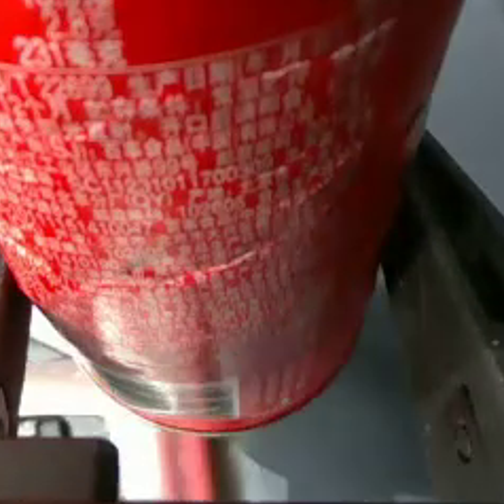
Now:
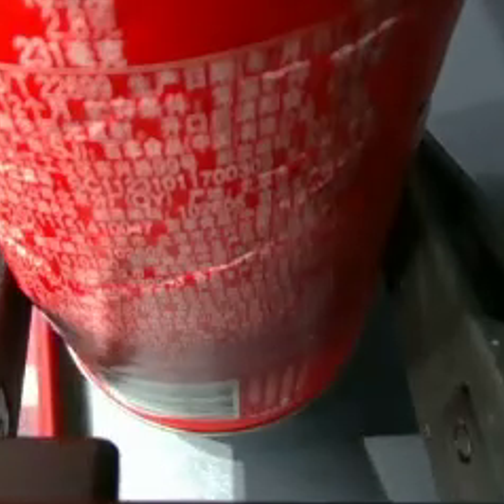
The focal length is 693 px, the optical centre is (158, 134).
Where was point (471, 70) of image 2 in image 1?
out of view
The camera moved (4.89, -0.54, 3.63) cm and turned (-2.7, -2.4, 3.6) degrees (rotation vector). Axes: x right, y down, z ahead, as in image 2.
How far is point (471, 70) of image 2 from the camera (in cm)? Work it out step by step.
Same point in image 1: out of view, so can't triangulate
Depth: about 18.5 cm
